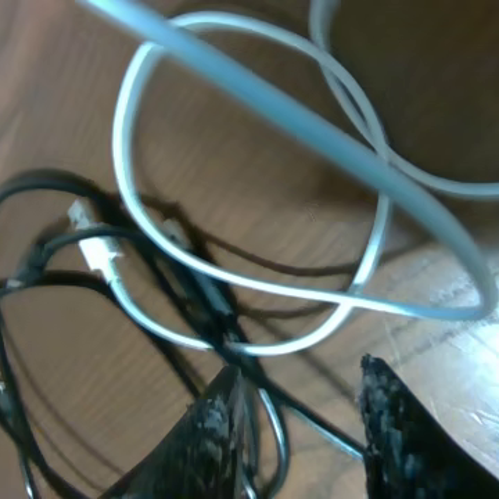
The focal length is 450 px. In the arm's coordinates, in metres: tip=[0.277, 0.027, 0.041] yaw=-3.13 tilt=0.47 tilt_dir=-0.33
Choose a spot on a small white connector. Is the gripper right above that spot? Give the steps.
Small white connector: at (100, 250)
Where the gripper would land: (367, 316)
Gap right in the picture: about -0.107 m
Gap up in the picture: about 0.010 m
Picture right, in the arm's axes = (cos(yaw), sin(yaw)) = (cos(-3.13), sin(-3.13)) = (-1.000, -0.012)
Picture up, in the arm's axes = (-sin(yaw), cos(yaw)) = (0.012, -1.000)
Move = gap right * picture right + gap up * picture up = -0.107 * (-1.000, -0.012) + 0.010 * (0.012, -1.000) = (0.107, -0.009) m
Goal = tip + move = (0.277, 0.027) + (0.107, -0.009) = (0.384, 0.018) m
Length of the move = sqrt(0.107^2 + (-0.009)^2) = 0.107 m
Lined up (within 0.02 m)? 0.107 >= 0.02, so no
